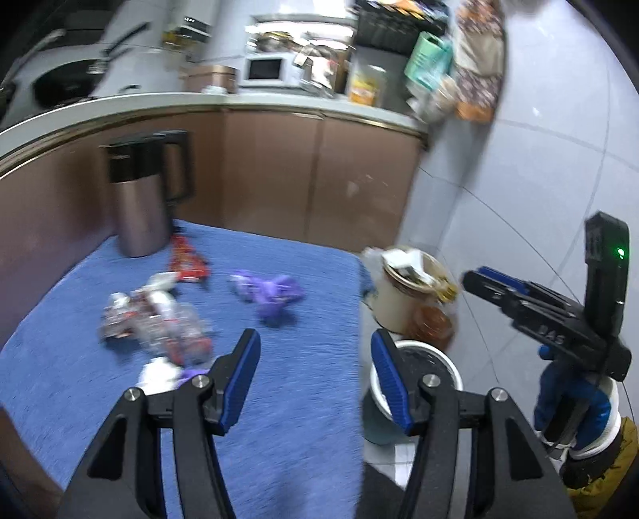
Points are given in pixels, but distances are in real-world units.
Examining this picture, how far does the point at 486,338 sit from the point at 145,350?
0.785m

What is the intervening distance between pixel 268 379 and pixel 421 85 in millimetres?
946

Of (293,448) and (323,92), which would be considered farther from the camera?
(323,92)

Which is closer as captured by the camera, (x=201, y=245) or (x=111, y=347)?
(x=111, y=347)

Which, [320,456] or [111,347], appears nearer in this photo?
[320,456]

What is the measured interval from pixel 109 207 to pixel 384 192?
1.045 meters

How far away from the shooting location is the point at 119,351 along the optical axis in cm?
24.4

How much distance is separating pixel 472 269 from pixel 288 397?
729 mm

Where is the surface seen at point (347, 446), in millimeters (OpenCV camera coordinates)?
(34, 188, 207)

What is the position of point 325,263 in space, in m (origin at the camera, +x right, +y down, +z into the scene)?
(0.019, -0.008, 0.482)

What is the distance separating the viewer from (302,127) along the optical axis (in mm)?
930

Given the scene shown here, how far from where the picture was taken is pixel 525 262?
1.464 ft

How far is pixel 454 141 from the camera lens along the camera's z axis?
2.353ft

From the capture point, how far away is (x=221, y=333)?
312 millimetres

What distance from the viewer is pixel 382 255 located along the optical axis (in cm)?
88.3

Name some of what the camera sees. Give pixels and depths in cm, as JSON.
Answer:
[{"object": "white-rimmed bin", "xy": [447, 359], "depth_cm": 55.1}, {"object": "crumpled purple wrapper", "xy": [271, 293], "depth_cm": 32.6}, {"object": "metal kettle", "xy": [140, 200], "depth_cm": 36.7}, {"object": "blue-covered bench", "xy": [311, 399], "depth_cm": 25.1}, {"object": "red snack packet", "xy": [186, 263], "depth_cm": 36.8}]

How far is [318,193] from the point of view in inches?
43.36

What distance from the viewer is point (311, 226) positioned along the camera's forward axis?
1.207 metres
